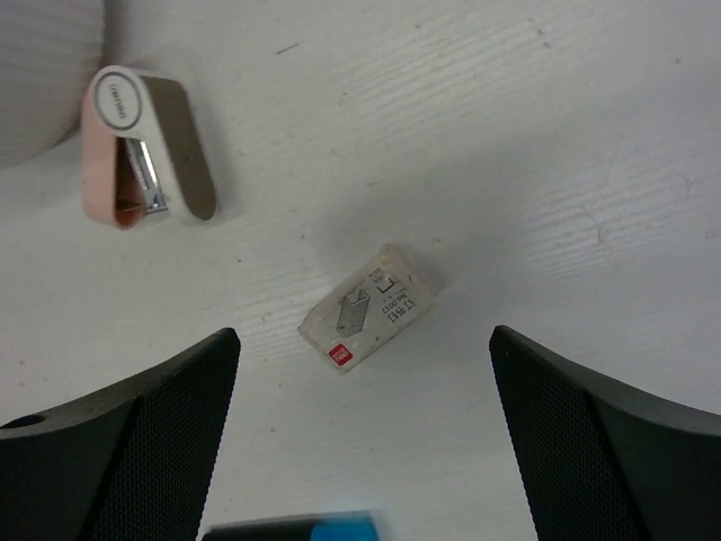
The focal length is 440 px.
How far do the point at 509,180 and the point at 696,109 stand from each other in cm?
6.9

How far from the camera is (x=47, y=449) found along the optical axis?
63 millimetres

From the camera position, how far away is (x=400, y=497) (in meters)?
0.231

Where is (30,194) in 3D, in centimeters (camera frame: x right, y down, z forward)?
(-16.8, -4.1, 21.8)

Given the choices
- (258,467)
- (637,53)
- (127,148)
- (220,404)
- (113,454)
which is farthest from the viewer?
(258,467)

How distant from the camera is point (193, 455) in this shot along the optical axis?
0.369 feet

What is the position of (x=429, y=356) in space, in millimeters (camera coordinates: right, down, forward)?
(28, 37, 205)

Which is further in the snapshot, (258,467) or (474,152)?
(258,467)

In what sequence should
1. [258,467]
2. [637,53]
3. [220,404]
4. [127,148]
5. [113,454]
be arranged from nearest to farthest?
[113,454]
[220,404]
[637,53]
[127,148]
[258,467]

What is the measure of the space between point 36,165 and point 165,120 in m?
0.091

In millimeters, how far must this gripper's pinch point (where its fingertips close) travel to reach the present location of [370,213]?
61

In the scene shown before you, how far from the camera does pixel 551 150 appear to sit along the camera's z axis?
0.171 m

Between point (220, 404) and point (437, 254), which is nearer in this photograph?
point (220, 404)

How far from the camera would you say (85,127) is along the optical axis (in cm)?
17.5

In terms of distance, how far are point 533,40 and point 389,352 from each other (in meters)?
0.141

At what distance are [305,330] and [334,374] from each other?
3.4 cm

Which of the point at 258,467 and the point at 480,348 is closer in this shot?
the point at 480,348

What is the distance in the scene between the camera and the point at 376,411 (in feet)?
0.718

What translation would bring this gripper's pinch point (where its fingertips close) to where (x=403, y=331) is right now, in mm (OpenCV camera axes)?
(17, 7, 54)

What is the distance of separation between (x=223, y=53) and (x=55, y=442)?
166mm

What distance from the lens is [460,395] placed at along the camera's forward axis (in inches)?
8.20

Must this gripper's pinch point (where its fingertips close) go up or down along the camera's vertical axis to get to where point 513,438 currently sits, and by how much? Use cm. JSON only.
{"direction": "down", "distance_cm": 3.1}

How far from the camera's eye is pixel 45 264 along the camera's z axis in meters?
0.228

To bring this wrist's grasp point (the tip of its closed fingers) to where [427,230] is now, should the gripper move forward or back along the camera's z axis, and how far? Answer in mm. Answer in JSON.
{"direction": "forward", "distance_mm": 39}

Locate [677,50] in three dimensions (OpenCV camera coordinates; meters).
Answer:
(0.109, -0.080, 0.154)

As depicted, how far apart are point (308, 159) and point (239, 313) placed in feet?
0.271

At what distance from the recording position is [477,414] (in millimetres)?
210
